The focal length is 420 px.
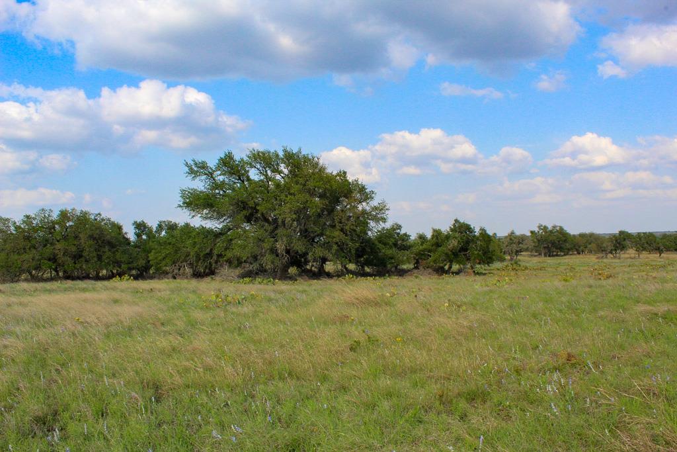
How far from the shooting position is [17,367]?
5.57 metres

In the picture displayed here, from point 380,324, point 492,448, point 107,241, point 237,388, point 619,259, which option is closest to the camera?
point 492,448

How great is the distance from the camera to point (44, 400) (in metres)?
4.65

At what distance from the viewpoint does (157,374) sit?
524 centimetres

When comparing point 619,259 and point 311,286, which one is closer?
point 311,286

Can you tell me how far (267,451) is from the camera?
11.8 ft

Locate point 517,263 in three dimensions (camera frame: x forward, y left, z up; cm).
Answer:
(3834, -1633, -344)

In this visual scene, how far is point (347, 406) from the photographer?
4227mm

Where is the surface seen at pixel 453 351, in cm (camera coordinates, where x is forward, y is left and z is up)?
(570, -156, -170)

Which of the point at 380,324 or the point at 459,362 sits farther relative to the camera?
the point at 380,324

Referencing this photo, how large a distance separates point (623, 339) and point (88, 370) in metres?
7.39

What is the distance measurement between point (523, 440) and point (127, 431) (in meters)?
3.58

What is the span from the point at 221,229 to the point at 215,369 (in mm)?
24636

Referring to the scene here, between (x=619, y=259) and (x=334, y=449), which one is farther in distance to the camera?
(x=619, y=259)

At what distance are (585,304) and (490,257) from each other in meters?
22.0

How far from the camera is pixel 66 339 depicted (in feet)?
22.6

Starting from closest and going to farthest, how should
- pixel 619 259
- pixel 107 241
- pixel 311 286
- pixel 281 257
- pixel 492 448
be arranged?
pixel 492 448 → pixel 311 286 → pixel 281 257 → pixel 107 241 → pixel 619 259

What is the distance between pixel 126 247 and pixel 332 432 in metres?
36.9

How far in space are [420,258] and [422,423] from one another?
1102 inches

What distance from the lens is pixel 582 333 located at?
6367 millimetres

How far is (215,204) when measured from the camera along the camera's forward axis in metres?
27.5

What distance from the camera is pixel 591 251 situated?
74.9 metres

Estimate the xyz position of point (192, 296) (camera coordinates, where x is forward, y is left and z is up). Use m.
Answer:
(13.07, 4.54, -2.20)
